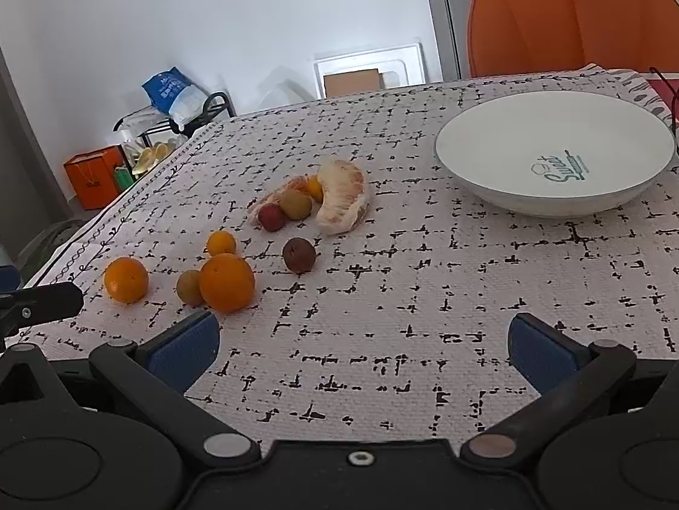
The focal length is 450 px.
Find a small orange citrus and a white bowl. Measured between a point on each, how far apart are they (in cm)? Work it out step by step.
Small orange citrus: pixel (225, 276), depth ≈ 29.5 cm
White bowl: pixel (538, 153), depth ≈ 38.9 cm
Difference across the image ≈ 27.1 cm
Depth difference = 38.9 − 29.5 = 9.4 cm
Total distance = √(difference across the image² + depth difference²) = √(27.1² + 9.4²) = 28.7 cm
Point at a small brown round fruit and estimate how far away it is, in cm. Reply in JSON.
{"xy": [272, 218], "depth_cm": 38.5}
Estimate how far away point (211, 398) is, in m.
0.241
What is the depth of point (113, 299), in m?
0.349
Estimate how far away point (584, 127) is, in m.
0.391
